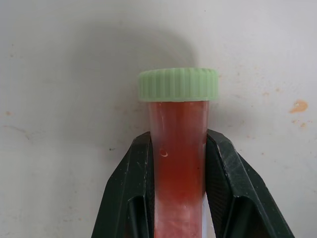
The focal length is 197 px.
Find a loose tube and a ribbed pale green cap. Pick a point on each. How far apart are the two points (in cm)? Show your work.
Loose tube: at (178, 149), depth ≈ 7.8 cm
Ribbed pale green cap: at (178, 84), depth ≈ 7.2 cm
Gap across the image ≈ 2.5 cm
Depth gap = 7.8 - 7.2 = 0.6 cm
Total distance = √(gap across the image² + depth gap²) = √(2.5² + 0.6²) = 2.6 cm
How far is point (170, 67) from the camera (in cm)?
9.6
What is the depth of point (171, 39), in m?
0.095
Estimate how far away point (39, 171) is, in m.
0.105
